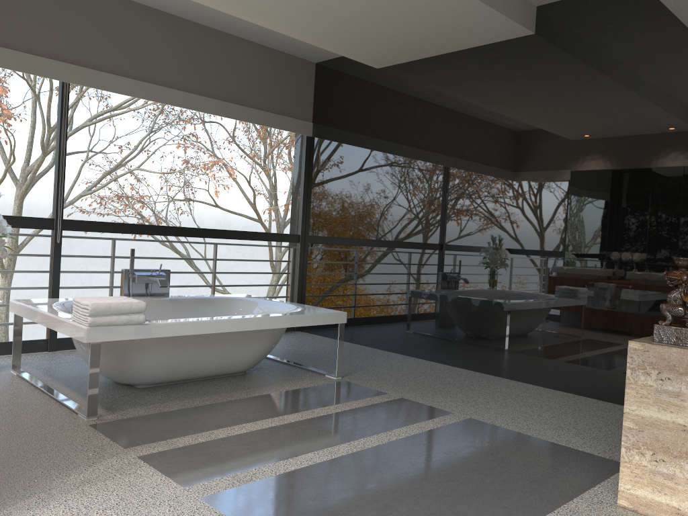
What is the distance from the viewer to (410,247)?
5598 mm

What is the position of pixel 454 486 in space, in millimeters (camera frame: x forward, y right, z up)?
(2603, 483, -1023)

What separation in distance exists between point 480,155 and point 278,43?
7.99 feet

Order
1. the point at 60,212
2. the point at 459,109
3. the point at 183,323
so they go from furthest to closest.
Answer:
1. the point at 459,109
2. the point at 60,212
3. the point at 183,323

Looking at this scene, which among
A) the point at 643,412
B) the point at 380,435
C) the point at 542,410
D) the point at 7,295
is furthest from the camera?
the point at 7,295

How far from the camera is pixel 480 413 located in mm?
3777

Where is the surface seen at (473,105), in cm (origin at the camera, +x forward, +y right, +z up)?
(515, 112, 127)

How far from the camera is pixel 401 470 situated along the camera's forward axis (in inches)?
108

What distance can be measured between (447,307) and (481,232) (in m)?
0.74

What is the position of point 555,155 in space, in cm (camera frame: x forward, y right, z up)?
(460, 164, 75)

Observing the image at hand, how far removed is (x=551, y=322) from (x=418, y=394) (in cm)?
123

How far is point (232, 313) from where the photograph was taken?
5.01m

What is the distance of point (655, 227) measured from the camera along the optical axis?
408 cm

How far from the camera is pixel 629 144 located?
4.21 metres

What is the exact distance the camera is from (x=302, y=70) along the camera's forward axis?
651 centimetres

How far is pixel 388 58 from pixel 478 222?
181 centimetres

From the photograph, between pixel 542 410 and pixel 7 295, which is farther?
pixel 7 295

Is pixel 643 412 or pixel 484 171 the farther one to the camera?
pixel 484 171

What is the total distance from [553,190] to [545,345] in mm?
1198

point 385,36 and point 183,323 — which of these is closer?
point 183,323

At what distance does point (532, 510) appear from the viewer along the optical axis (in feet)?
7.89

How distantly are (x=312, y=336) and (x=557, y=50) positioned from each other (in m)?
3.61

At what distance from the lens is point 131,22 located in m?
5.14
